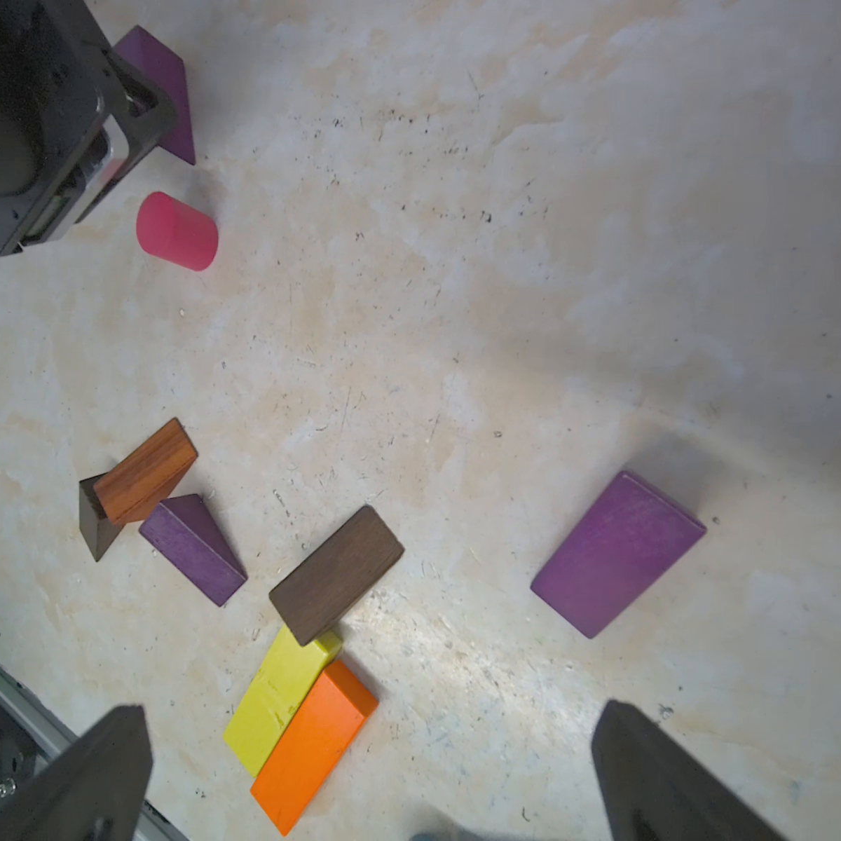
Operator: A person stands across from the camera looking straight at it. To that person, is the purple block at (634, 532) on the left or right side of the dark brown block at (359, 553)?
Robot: Left
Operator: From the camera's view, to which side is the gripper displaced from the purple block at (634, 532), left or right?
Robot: Left
